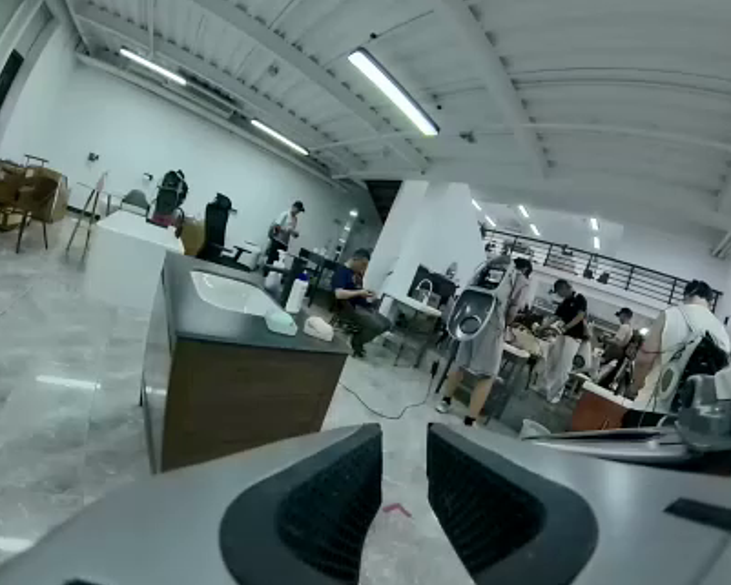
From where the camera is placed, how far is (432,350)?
3759 mm

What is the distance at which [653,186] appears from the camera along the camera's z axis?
5.946 ft

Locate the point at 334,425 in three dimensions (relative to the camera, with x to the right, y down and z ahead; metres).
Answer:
(-0.210, 0.843, 1.669)

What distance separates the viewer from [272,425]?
2.393 feet

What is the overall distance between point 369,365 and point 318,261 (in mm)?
2368

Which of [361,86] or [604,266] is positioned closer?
[361,86]

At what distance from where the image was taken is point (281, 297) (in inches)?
41.81

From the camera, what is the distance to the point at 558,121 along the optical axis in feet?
6.25

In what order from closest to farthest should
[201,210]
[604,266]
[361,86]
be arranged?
1. [361,86]
2. [604,266]
3. [201,210]

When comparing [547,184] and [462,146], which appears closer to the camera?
[547,184]

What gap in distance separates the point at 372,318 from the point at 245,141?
158.99 inches

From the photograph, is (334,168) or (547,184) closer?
(547,184)

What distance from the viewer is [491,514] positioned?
0.06 m

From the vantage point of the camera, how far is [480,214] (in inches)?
174.34

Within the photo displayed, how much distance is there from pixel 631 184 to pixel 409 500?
3.42m

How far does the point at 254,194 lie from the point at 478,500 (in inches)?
220.78

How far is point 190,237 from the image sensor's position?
3137 millimetres

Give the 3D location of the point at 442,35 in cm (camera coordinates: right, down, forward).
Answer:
(53.9, -204.9, 166.3)

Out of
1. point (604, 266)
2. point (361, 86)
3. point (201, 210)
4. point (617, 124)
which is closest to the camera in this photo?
point (617, 124)

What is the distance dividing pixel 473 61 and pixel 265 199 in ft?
14.29

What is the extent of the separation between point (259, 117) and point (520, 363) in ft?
17.63

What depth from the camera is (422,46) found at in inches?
73.04

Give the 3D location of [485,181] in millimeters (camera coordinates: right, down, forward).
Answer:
(1522, -1450, 3201)
